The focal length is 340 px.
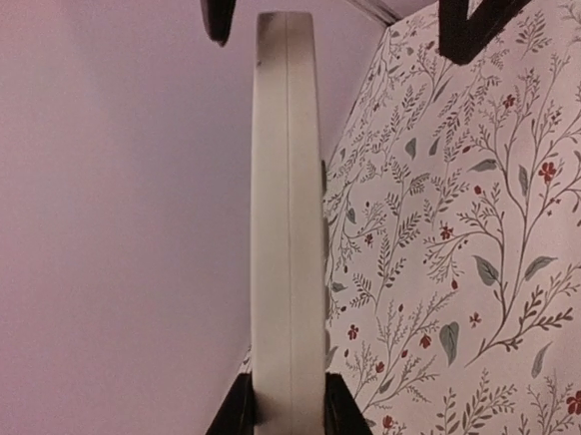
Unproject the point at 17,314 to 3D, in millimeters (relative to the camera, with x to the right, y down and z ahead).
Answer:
(-471, 170, 443)

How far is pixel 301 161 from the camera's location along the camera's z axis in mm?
91

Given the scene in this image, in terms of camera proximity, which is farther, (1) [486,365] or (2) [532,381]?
(1) [486,365]

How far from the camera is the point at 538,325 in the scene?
173 mm

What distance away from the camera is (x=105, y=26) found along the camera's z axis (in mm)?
443

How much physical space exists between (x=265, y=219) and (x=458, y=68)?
367 mm

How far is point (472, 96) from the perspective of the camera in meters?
0.305

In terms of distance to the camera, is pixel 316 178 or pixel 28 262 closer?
pixel 316 178

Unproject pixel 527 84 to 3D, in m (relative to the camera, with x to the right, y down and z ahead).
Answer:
(0.215, -0.120, 0.242)

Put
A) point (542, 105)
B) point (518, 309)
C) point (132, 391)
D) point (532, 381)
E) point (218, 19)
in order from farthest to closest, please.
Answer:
point (132, 391) → point (542, 105) → point (518, 309) → point (532, 381) → point (218, 19)

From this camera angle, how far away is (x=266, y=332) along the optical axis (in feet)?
0.270

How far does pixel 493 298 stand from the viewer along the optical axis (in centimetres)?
21.4

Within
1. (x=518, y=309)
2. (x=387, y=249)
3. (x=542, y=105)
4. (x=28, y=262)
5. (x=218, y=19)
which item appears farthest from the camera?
(x=28, y=262)

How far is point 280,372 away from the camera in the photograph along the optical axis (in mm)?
80

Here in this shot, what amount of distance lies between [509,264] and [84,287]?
572 millimetres

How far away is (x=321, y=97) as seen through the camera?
22.76 inches

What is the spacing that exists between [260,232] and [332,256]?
0.361m

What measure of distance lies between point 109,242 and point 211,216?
174 millimetres

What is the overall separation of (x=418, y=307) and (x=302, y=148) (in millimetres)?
237

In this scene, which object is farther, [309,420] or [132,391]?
[132,391]

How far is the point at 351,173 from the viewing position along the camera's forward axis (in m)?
0.480

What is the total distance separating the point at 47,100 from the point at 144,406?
1.854 ft

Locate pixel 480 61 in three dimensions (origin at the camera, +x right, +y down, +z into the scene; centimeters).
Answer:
(20.9, -17.1, 30.8)
